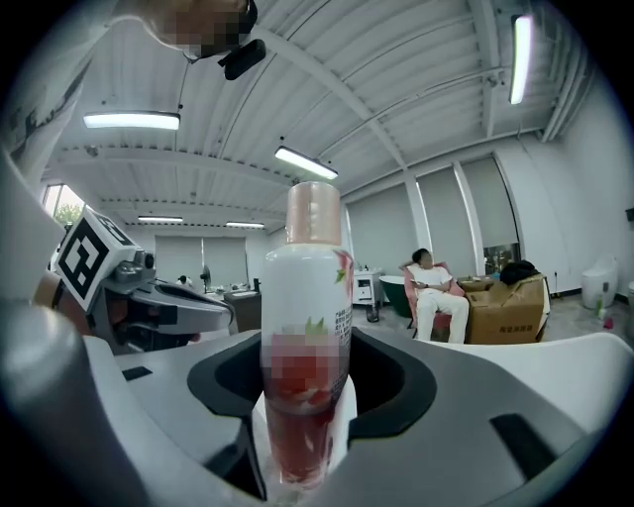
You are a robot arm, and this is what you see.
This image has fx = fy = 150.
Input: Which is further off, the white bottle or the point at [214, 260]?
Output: The point at [214, 260].
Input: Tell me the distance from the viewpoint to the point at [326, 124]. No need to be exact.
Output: 5 ft.
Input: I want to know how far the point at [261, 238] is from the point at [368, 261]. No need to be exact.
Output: 13 ft.
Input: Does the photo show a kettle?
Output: No.
